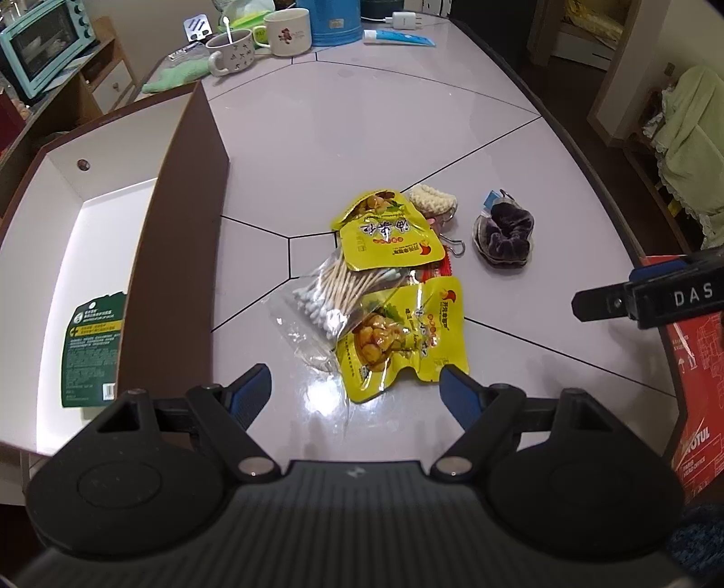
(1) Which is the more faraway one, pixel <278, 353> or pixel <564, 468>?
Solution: Pixel <278, 353> lies farther out.
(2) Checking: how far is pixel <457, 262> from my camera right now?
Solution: 11.7 in or so.
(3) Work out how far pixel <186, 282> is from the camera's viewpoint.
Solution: Close to 9.0 in.
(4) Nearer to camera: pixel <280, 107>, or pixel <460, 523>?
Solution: It's pixel <460, 523>.
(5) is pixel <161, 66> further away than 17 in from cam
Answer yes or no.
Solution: yes
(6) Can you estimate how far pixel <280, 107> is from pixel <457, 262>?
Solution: Straight line: 13.0 in.
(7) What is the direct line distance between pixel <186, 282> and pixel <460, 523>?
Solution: My estimate is 9.4 in.
